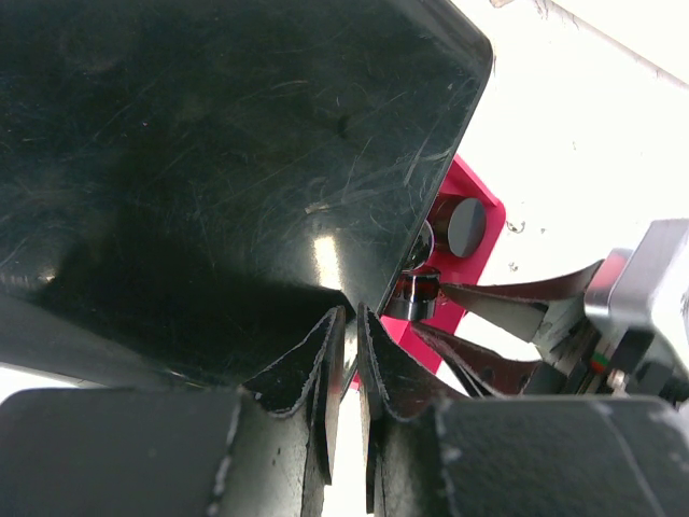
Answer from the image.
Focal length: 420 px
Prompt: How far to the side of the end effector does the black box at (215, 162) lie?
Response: Around 4.2 cm to the left.

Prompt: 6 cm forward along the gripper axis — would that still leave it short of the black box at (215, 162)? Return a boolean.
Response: False

